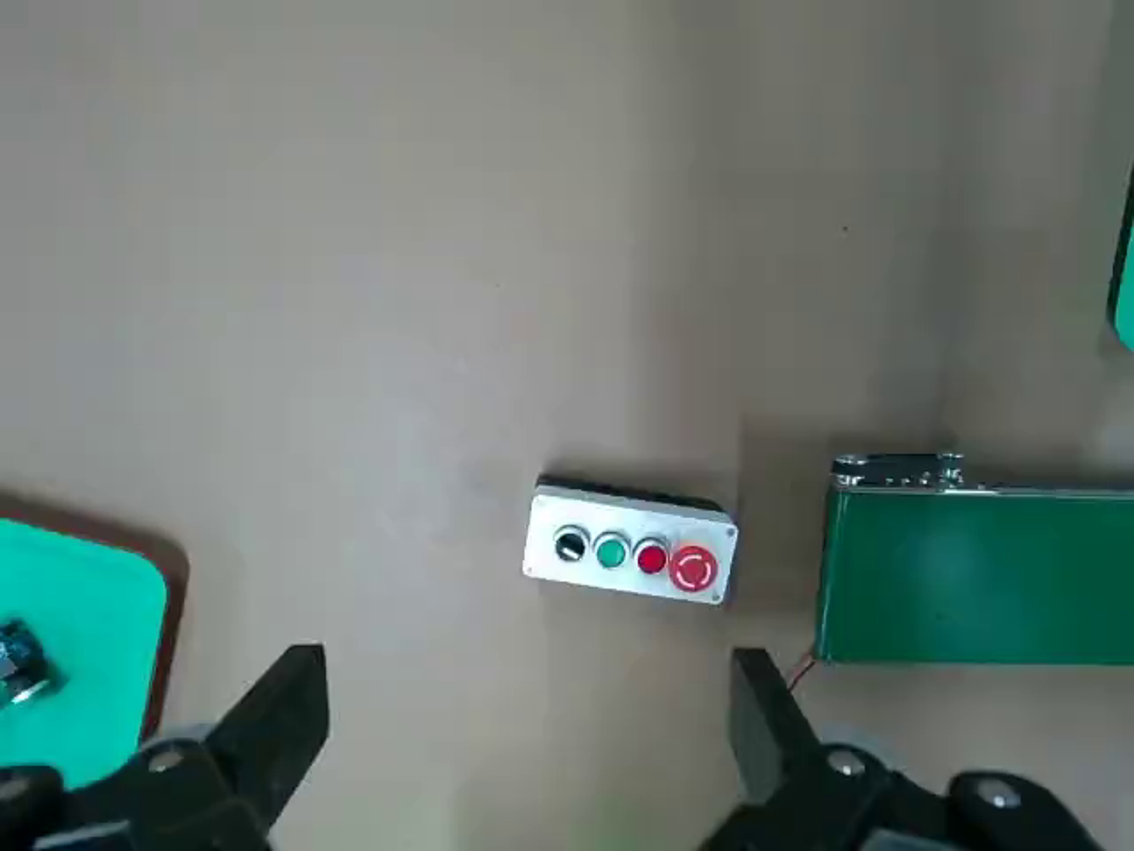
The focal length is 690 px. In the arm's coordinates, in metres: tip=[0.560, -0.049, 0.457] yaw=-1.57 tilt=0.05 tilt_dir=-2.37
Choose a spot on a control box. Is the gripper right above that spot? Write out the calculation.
Control box: at (631, 543)
Where the gripper would land: (551, 408)
Gap right in the image ~ 0.065 m
Gap up in the image ~ -0.103 m
Image right, in the arm's axes = (cos(yaw), sin(yaw)) = (cos(-1.57), sin(-1.57)) = (0.001, -1.000)
Image up, in the arm's axes = (-sin(yaw), cos(yaw)) = (1.000, 0.001)
Move = gap right * image right + gap up * image up = 0.065 * (0.001, -1.000) + (-0.103) * (1.000, 0.001) = (-0.103, -0.065) m
Target = tip + move = (0.560, -0.049) + (-0.103, -0.065) = (0.457, -0.114) m
Length of the move = sqrt((-0.103)**2 + (-0.065)**2) = 0.122 m
Lined up (within 0.02 m)? 0.122 >= 0.02, so no
